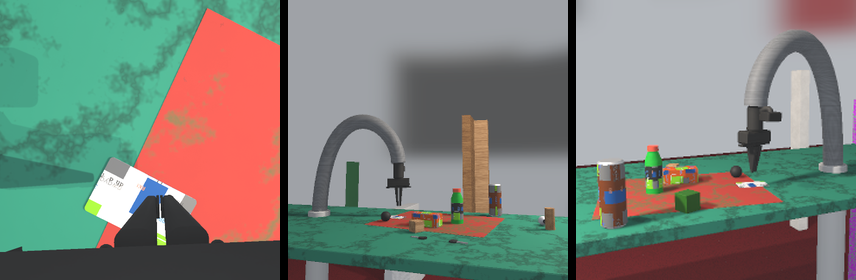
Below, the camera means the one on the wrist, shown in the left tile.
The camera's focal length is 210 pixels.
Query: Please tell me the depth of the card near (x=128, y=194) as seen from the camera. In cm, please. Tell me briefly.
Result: Estimated at 19.0 centimeters.
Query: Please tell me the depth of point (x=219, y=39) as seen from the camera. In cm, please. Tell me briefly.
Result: Estimated at 17.3 centimeters.
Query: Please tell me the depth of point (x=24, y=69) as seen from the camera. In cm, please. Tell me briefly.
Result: Estimated at 18.5 centimeters.
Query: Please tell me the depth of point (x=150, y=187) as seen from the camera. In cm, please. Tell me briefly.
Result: Estimated at 18.9 centimeters.
